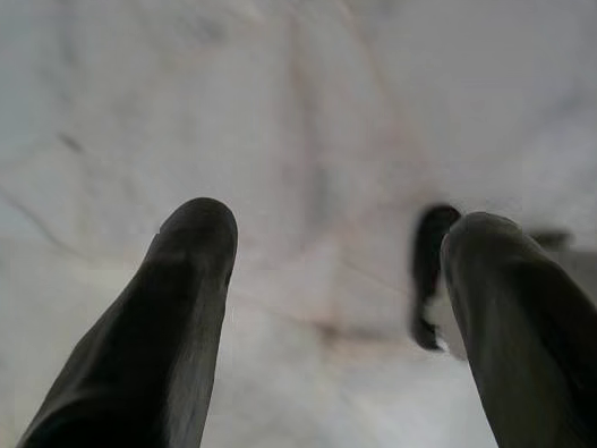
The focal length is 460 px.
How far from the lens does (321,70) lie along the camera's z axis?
610 millimetres

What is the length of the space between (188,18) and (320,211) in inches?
12.33

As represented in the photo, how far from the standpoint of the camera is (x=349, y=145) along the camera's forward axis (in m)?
0.62

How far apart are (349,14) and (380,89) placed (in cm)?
10.7

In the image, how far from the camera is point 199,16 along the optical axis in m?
0.61

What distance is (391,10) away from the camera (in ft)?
1.96

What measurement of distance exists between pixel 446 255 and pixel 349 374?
587mm

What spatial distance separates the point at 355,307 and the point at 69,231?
0.42m

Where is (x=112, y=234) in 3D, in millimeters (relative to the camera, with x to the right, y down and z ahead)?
(-259, 14, 648)

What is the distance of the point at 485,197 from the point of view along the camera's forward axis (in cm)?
61.5

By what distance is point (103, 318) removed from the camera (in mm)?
66

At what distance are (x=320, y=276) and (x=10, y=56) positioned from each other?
0.59 metres

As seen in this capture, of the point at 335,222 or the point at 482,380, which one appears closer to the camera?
the point at 482,380

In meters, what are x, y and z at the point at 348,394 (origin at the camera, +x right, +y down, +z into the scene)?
(0.071, 0.240, 0.654)

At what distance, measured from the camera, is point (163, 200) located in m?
0.64

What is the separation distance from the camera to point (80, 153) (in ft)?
2.13

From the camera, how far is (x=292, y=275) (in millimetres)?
637

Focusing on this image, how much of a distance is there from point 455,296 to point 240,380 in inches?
23.97

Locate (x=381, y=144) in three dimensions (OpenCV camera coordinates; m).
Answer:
(0.111, -0.107, 0.615)

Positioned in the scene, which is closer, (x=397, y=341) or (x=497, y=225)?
(x=497, y=225)

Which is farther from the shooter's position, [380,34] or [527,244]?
[380,34]
